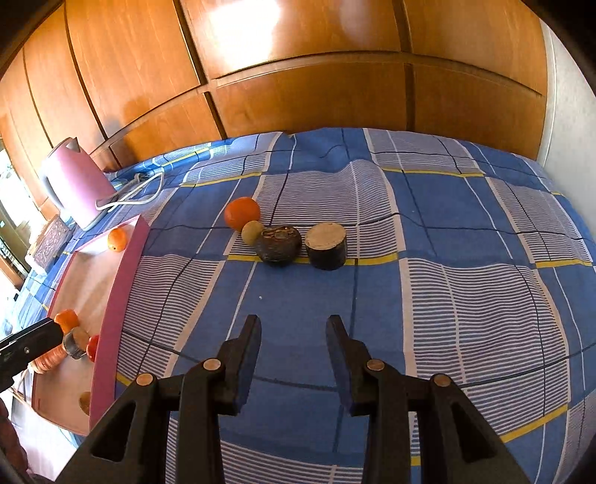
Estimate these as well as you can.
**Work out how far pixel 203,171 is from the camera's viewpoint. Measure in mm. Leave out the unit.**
367

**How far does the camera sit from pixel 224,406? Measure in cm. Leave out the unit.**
6.1

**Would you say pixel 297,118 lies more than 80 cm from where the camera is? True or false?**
False

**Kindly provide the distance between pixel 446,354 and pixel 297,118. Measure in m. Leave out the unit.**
0.442

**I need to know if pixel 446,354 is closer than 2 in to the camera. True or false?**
False

